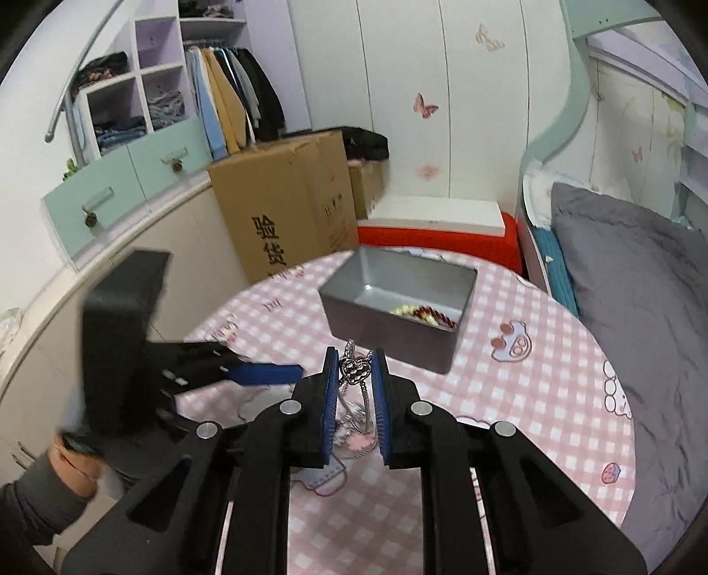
Give me the depth of the spot at pixel 395,55.
(A) 93.2 centimeters
(B) 28.1 centimeters
(C) 51.2 centimeters
(D) 15.4 centimeters
Answer:
A
From where the camera stands, is the spot at pixel 245,87 or the spot at pixel 475,349 closer?
(A) the spot at pixel 245,87
(B) the spot at pixel 475,349
Answer:
B
Depth reading at the spot at pixel 459,278?
(A) 14.9 centimeters
(B) 28.0 centimeters
(C) 8.0 centimeters
(D) 52.5 centimeters
Answer:
B
Checking: how far is the spot at pixel 460,385 from my camera right now?
(A) 14.6 centimeters
(B) 23.7 centimeters
Answer:
B
Kindly provide the distance between the spot at pixel 215,127 and the spot at pixel 395,55.
(A) 31.2 centimeters
(B) 88.7 centimeters
(C) 149.6 centimeters
(D) 52.6 centimeters
Answer:
B
If I'm looking through this camera, how far away is the spot at pixel 358,243?
(A) 82.8 centimeters
(B) 123.9 centimeters
Answer:
B
dist the spot at pixel 245,87 to the spot at pixel 358,243?
(A) 189.0 centimeters
(B) 95.9 centimeters
(C) 134.6 centimeters
Answer:
B
